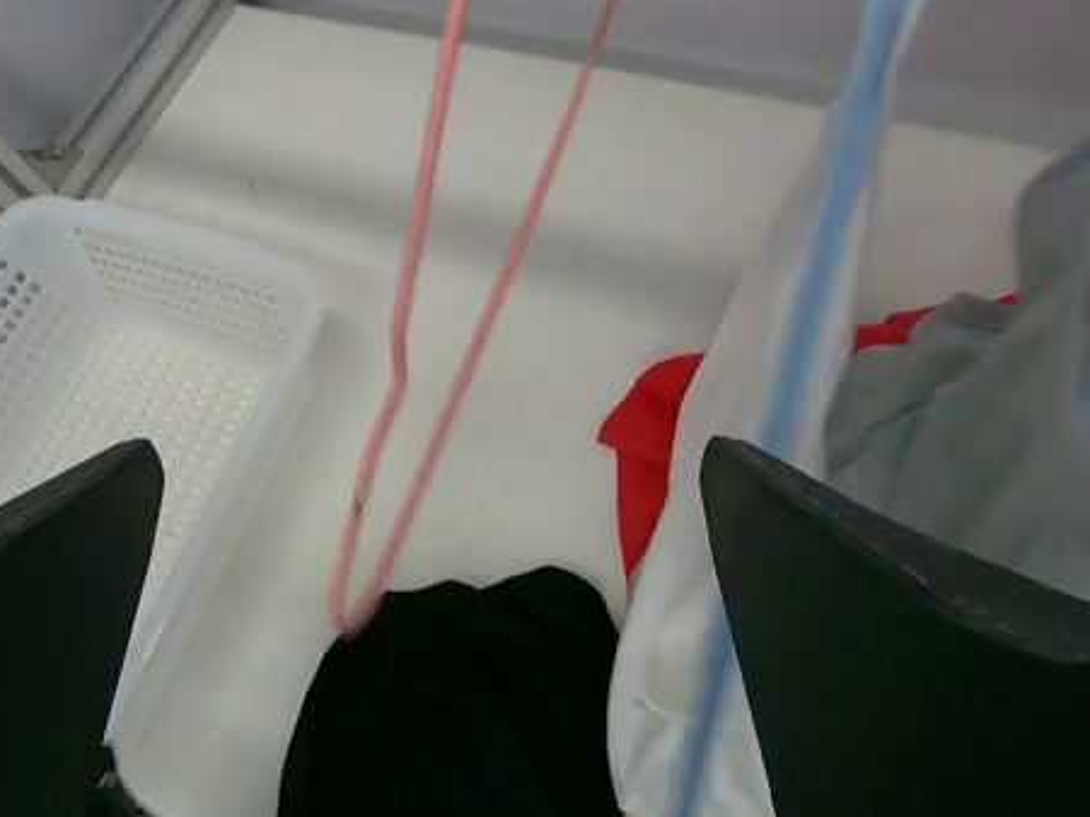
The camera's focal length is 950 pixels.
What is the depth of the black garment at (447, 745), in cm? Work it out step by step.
True size ≈ 17.0 cm
Edges: (291, 745), (605, 745)
Size in pixels = 605 - 291 = 314 px
Depth = focal length × true size / size in pixels = 950 × 17.0 / 314 = 51.4 cm
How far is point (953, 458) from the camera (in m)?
0.35
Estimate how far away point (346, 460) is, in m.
0.61
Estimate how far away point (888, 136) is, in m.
0.64
